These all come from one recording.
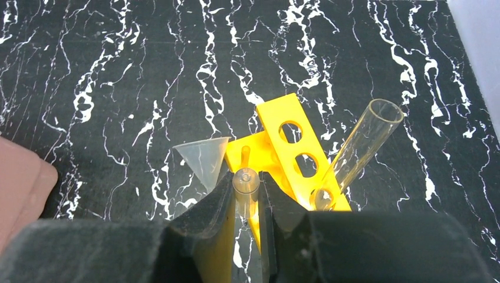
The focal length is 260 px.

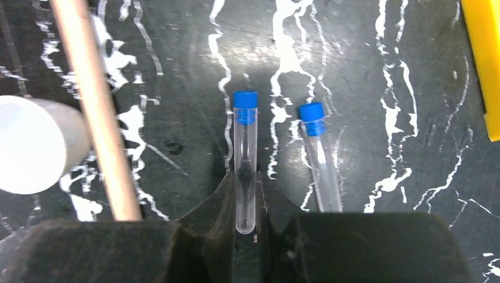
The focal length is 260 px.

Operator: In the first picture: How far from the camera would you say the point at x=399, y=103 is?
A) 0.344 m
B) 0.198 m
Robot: A
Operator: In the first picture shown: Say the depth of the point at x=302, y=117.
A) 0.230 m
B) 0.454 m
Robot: A
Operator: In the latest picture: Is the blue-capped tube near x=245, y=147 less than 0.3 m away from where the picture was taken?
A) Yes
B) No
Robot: A
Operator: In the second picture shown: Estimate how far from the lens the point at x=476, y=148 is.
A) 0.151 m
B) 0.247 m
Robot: A
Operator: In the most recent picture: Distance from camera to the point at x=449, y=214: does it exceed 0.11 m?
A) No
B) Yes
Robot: B
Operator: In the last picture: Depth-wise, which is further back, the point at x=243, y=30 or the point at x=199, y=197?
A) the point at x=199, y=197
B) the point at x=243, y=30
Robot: A
